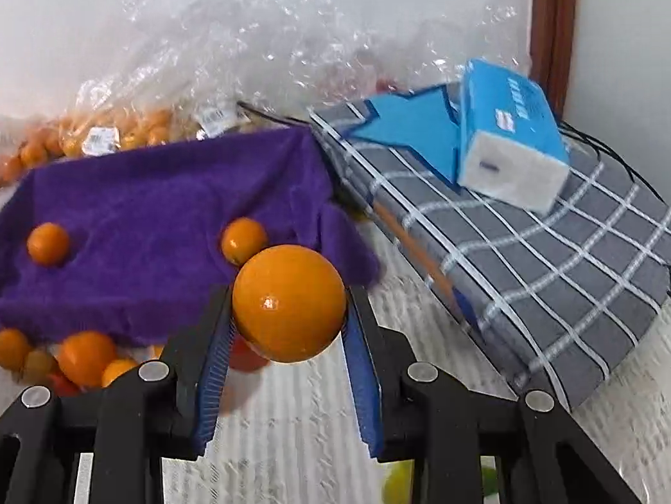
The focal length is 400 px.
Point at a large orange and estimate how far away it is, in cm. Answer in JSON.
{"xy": [289, 294], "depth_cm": 10.1}
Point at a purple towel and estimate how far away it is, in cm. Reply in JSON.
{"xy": [146, 215], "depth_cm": 35.6}
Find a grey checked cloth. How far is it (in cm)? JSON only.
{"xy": [560, 294], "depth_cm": 20.9}
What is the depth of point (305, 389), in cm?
21.1
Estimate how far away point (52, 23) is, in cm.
46.0
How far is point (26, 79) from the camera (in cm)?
50.1
